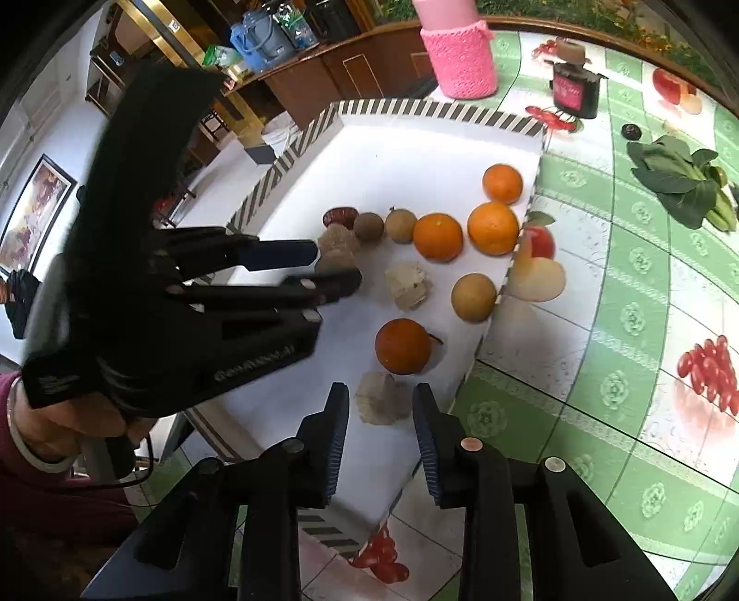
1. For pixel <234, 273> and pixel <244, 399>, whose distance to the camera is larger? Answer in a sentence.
Pixel <234, 273> is more distant.
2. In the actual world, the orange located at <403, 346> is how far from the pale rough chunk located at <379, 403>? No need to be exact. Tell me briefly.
approx 35 millimeters
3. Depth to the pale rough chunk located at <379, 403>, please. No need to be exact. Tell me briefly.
150 millimeters.
